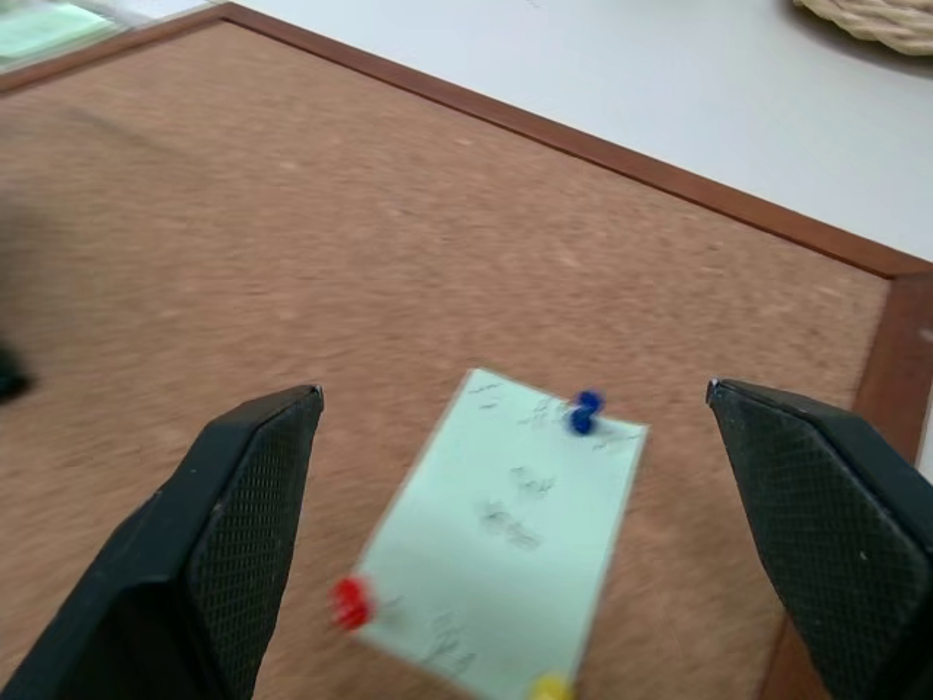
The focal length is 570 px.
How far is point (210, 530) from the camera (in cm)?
6.0
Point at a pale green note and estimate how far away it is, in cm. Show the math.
Location: (487, 554)
Endpoints: (393, 502), (603, 575)
Size in the image = sqrt((603 - 393)^2 + (575 - 502)^2) = 222 px
Actual size: about 5.1 cm
Distance from the camera = focal length * actual size / size in the image = 570 * 5.1 / 222 = 13.1 cm
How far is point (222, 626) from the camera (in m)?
0.06
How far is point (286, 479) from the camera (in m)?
0.08
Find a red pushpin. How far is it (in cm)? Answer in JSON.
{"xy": [352, 597], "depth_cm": 11.2}
